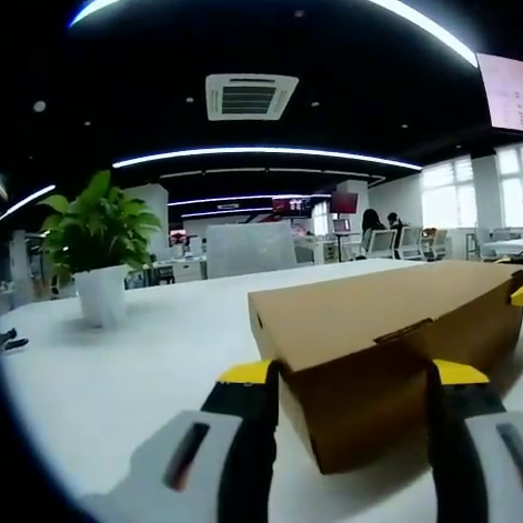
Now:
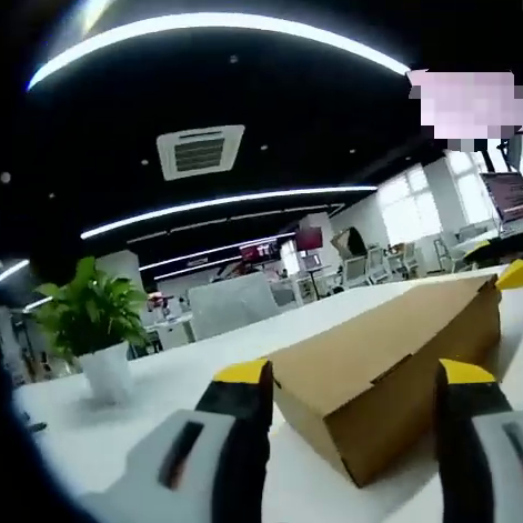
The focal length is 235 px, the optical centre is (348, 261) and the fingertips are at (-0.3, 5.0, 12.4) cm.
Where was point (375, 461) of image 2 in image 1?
[349, 448]
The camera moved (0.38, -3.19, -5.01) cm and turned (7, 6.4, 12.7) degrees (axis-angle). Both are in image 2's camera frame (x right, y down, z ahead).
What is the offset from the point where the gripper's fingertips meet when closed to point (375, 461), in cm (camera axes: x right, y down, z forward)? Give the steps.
Match in image 1: (349, 448)
Lens distortion: too large to triangulate
Estimated depth ≈ 13.4 cm
Right of the camera ≈ 2.2 cm
Down from the camera ≈ 15.7 cm
From the fingertips = (right, down, depth) - fingertips = (2.2, 15.7, 13.4) - (-0.3, 5.0, 12.4) = (2.5, 10.7, 1.0) cm
Between the fingers? no
